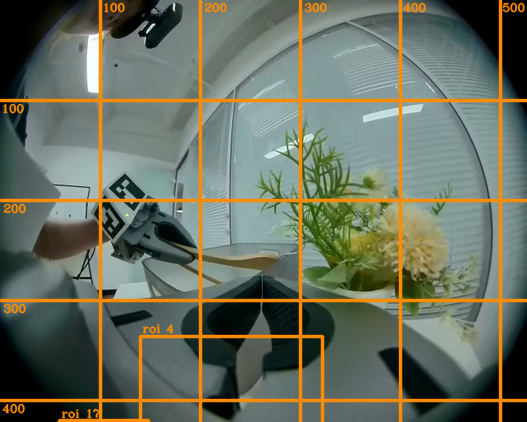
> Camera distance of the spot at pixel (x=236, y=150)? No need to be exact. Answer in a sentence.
The camera is separated from the spot at pixel (x=236, y=150) by 75 cm.
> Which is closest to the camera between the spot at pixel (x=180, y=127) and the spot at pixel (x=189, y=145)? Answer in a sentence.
Between the spot at pixel (x=180, y=127) and the spot at pixel (x=189, y=145), the lens is nearest to the spot at pixel (x=189, y=145).
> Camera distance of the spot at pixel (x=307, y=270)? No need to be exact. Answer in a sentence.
The spot at pixel (x=307, y=270) sits 11 cm from the camera.
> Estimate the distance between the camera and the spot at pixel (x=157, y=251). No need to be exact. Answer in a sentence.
The spot at pixel (x=157, y=251) has a depth from the camera of 16 cm.
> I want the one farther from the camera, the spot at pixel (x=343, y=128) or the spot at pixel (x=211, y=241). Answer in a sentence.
Measured from the camera, the farther of the spot at pixel (x=343, y=128) and the spot at pixel (x=211, y=241) is the spot at pixel (x=211, y=241).
